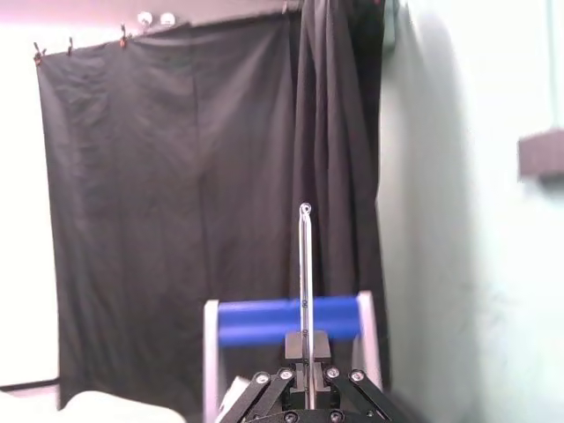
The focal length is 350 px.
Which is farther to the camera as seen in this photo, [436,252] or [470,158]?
[436,252]

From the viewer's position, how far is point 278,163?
125.9 cm

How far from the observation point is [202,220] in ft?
4.390

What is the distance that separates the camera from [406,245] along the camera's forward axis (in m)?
1.268

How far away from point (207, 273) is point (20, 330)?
815mm

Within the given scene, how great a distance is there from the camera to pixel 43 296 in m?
1.388

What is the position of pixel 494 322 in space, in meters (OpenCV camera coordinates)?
(0.524, 0.263, 0.862)

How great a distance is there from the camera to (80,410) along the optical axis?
44.4cm

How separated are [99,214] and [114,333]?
48.0 cm

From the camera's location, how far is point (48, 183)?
4.589ft

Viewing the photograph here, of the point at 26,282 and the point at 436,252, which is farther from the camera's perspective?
the point at 26,282

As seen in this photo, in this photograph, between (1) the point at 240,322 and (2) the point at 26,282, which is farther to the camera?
(2) the point at 26,282

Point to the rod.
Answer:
(306, 263)

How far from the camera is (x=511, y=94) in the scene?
0.773 meters

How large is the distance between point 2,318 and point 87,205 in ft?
1.909

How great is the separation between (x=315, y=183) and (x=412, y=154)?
0.365m

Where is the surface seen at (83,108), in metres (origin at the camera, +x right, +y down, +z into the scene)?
(-0.840, -0.450, 1.429)

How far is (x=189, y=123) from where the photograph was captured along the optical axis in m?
1.340
